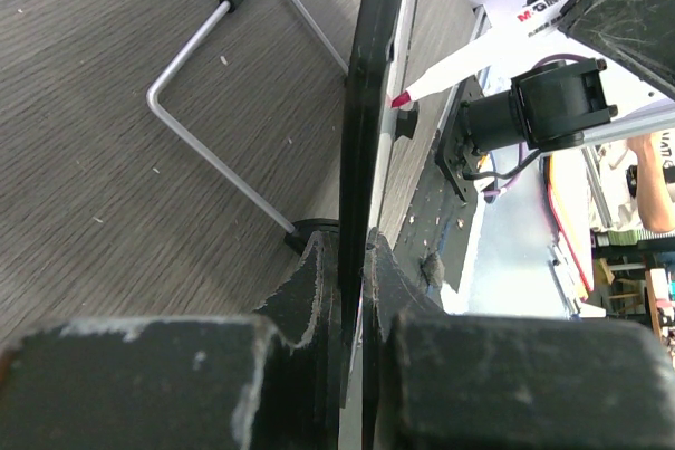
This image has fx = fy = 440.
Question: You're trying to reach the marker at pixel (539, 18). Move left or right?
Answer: From what I can see, right.

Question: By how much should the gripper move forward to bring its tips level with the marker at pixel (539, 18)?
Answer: I'd say 3.7 cm.

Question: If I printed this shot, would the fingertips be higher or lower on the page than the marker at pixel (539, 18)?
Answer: The fingertips are lower in the shot.

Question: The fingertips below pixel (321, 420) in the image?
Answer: No.

